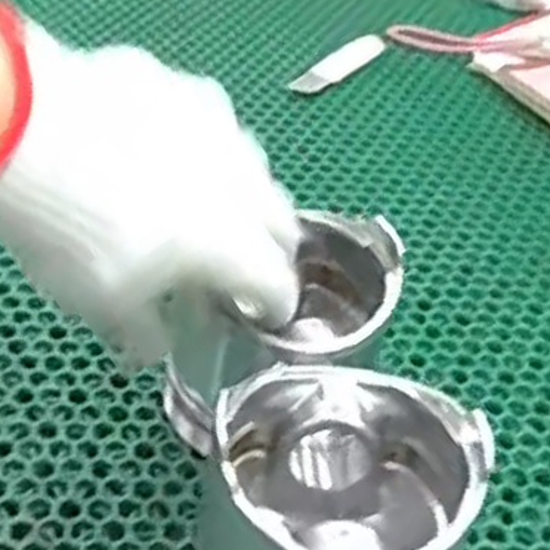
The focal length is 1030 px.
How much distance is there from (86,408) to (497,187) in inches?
12.10

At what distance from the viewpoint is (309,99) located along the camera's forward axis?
26.88 inches

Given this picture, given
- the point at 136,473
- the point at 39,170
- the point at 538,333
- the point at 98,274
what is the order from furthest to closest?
the point at 538,333 → the point at 136,473 → the point at 98,274 → the point at 39,170

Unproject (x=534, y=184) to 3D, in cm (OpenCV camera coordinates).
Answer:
(15.8, -5.6, 64.2)

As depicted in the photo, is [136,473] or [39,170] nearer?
[39,170]

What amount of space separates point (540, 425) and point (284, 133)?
0.26 metres

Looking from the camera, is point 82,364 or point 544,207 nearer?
point 82,364

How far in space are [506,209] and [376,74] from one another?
0.16 metres

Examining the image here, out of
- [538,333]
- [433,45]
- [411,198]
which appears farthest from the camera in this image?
[433,45]

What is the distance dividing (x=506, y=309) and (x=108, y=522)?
0.803ft

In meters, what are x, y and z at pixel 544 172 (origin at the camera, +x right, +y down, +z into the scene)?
(0.167, -0.064, 0.653)

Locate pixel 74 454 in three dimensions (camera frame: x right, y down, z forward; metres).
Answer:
(-0.084, 0.075, 0.429)

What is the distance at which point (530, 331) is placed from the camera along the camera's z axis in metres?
0.53

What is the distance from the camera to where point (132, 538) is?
0.40m

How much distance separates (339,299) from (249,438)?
0.10 m

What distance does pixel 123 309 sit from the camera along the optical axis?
1.090 feet

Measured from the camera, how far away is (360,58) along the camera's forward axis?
0.73 meters

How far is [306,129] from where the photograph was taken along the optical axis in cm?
65.5

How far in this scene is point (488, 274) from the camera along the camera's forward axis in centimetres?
56.6

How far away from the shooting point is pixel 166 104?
1.136ft

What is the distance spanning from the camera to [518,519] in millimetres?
435

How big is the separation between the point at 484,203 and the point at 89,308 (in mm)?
349

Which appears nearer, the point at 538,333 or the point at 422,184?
the point at 538,333
